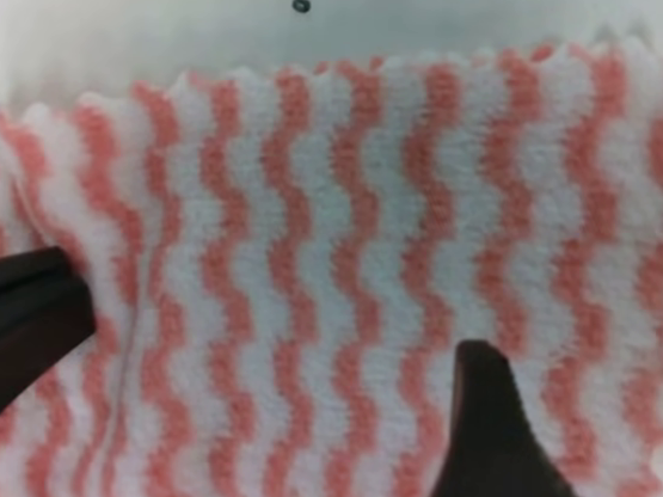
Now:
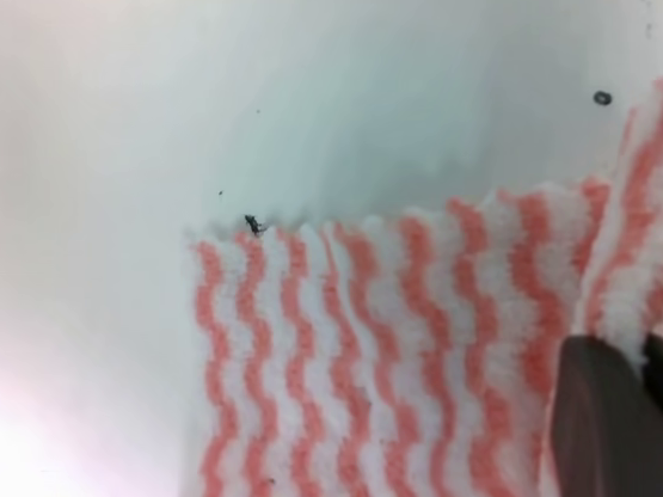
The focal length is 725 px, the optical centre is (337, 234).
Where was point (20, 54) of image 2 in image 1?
out of view
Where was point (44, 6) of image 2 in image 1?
out of view
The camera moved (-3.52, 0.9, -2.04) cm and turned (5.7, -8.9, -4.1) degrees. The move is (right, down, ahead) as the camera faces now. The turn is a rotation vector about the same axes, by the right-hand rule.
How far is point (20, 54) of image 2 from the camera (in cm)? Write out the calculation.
In image 1: out of view, so can't triangulate
Depth by eye ≈ 22.7 cm
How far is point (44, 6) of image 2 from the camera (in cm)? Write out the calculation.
In image 1: out of view, so can't triangulate
Depth by eye ≈ 22.2 cm
